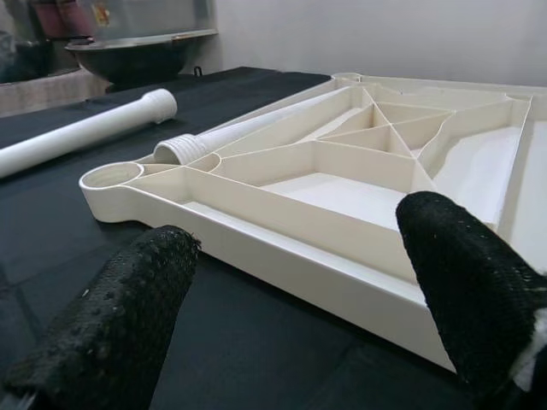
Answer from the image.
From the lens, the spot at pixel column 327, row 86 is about 23.4 inches away.
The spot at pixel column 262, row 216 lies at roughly 11.0 inches from the camera.
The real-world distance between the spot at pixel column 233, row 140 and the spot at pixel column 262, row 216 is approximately 5.0 inches.
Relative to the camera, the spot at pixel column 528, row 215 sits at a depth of 10.4 inches.
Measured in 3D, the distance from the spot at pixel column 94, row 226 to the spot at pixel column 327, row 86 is 17.4 inches.
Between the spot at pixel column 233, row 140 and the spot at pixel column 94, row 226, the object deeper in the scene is the spot at pixel column 233, row 140.
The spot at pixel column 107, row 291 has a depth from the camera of 2.6 inches.
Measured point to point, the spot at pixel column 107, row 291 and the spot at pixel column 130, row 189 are 9.6 inches apart.
